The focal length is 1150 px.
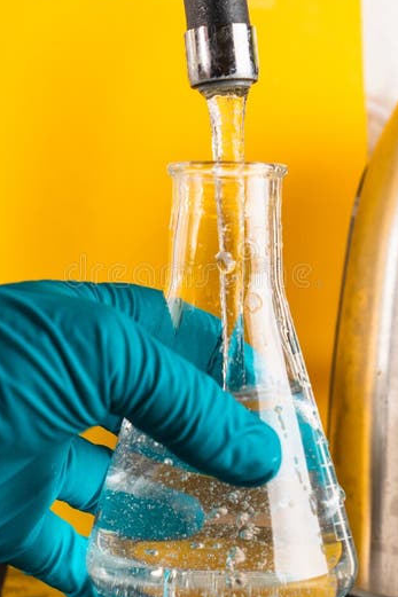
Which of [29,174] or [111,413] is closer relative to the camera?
[111,413]

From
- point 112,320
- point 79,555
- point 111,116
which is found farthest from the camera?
point 111,116

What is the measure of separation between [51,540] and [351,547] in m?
0.11

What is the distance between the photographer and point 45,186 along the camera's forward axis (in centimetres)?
69

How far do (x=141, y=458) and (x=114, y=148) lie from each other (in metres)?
0.36

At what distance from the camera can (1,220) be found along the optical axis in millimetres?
686

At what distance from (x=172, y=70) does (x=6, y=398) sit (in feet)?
1.32

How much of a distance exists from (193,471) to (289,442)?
3 cm

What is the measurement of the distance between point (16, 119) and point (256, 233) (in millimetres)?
336

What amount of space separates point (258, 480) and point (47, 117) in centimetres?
40

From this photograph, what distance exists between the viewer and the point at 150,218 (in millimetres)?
702

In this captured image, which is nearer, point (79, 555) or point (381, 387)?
point (79, 555)

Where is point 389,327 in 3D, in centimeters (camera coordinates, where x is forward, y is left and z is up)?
(59, -10, -1)

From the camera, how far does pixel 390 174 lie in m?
0.61

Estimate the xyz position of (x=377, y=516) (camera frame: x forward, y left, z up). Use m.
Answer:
(0.58, -0.09, -0.11)

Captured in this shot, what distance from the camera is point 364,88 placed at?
763 mm

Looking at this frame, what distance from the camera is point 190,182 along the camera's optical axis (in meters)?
0.38

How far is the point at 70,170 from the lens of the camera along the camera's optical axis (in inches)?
27.3

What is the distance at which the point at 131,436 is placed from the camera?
38 cm

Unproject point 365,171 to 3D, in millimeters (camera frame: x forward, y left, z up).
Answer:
(669, -97, 74)

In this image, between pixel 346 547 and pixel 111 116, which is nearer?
pixel 346 547

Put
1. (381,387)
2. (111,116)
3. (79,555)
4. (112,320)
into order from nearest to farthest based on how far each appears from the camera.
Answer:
(112,320) < (79,555) < (381,387) < (111,116)

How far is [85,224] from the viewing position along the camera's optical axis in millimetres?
696
